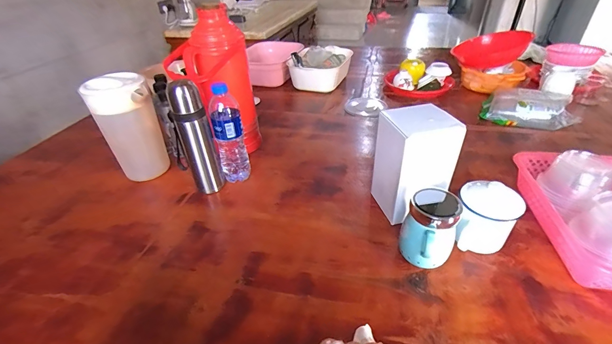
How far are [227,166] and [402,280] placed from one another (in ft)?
1.474

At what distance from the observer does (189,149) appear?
2.173 ft

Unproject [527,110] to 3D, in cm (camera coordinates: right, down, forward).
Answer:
(63.5, -17.8, 88.2)

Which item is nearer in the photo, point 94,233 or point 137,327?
point 137,327

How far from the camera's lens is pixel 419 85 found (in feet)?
3.768

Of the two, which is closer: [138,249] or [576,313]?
[576,313]

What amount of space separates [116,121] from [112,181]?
17.7 centimetres

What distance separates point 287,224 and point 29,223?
0.563 meters

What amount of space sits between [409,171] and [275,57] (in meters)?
1.144

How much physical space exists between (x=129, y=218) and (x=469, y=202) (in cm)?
66.6

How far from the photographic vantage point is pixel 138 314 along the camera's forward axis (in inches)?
18.71

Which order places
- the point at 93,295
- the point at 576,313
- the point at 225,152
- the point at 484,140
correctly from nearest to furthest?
1. the point at 576,313
2. the point at 93,295
3. the point at 225,152
4. the point at 484,140

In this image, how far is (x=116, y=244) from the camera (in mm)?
600

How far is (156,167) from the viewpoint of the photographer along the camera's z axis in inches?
32.01

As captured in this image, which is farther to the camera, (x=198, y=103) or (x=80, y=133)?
(x=80, y=133)

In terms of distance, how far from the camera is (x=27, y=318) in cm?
48.4

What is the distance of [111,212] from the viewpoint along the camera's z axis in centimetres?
67.3

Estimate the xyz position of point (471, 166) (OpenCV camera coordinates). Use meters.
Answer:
(0.410, -0.013, 0.760)

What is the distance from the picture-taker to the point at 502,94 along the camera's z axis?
1.002 m

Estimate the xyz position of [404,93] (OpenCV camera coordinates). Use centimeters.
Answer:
(37.8, -30.2, 117.5)

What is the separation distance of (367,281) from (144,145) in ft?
1.994

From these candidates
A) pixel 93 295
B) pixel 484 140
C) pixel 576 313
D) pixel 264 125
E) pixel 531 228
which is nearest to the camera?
pixel 576 313

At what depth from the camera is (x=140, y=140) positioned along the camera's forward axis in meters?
0.740
